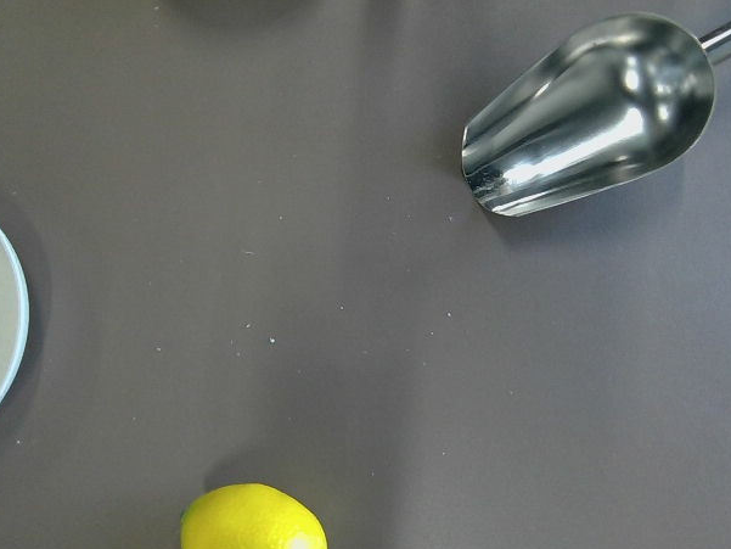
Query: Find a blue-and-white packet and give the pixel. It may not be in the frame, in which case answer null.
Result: null
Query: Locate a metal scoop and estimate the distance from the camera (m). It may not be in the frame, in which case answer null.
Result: (588, 116), 0.340m
